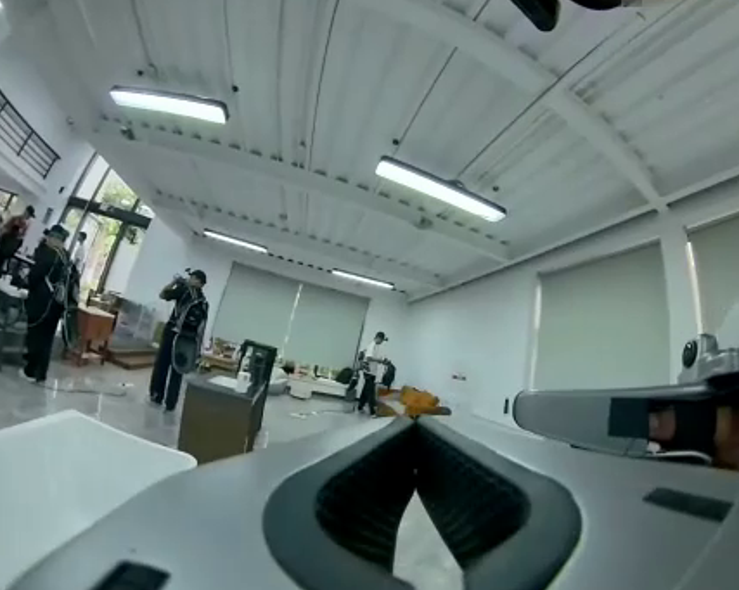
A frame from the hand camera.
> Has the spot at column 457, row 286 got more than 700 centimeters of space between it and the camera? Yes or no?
no
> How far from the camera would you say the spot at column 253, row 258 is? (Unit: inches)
193.2 inches
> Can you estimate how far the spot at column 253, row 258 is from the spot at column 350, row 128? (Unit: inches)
143.6 inches
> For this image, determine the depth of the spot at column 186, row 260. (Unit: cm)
469.6 centimeters
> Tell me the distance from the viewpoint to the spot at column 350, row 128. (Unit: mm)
1959 millimeters
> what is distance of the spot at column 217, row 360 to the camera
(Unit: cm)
491.9 centimeters
